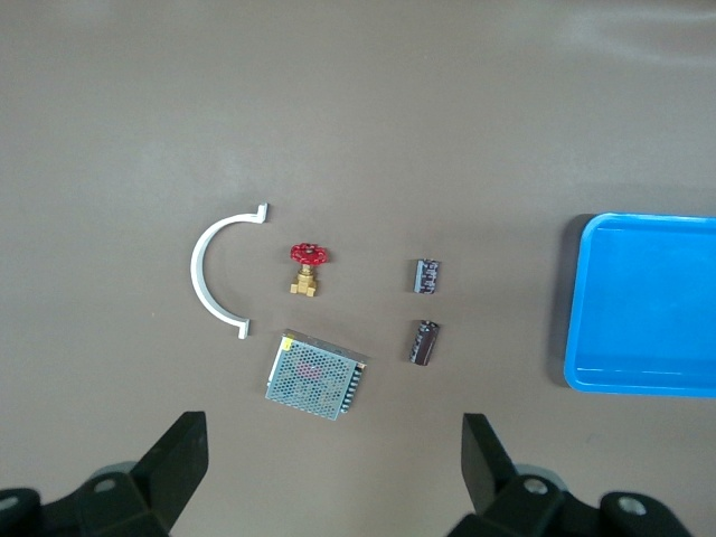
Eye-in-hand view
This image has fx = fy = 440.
1. Along the viewing direction, how far away is the point at (347, 401) (cm)?
about 65.4 centimeters
2. Along the viewing direction, how far away is the point at (413, 303) (cm)?
about 65.2 centimeters
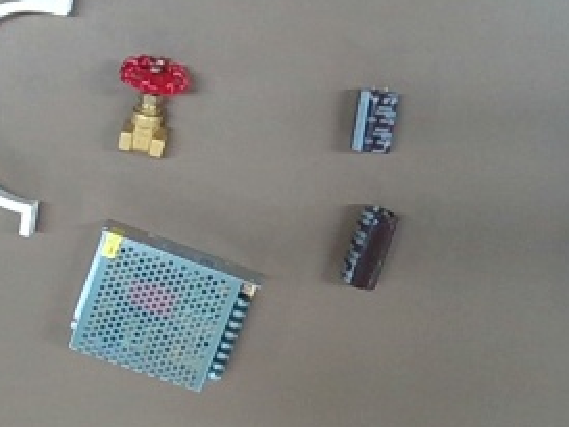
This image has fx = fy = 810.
3. Along the viewing direction, how far away is the point at (226, 238) (cm)?
about 65.3 centimeters
4. Along the viewing direction, how far away is the point at (57, 178) (cm)?
about 63.2 centimeters
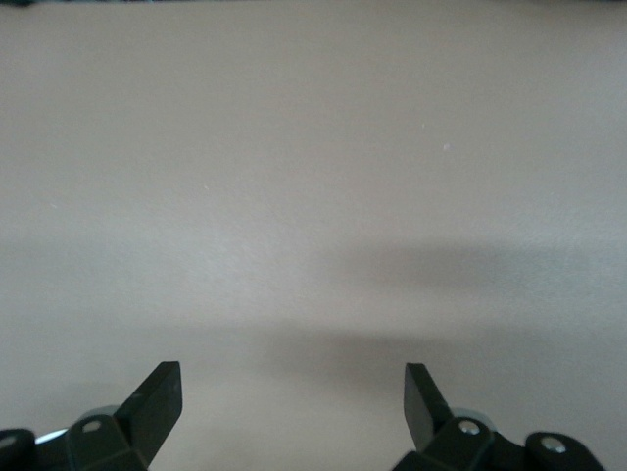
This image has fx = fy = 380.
5. Along the viewing direction, how far away is the point at (399, 101) (cm)?
about 27.7 centimeters
6. Along the viewing direction, how far away is the point at (352, 447) (cm)?
about 26.2 centimeters
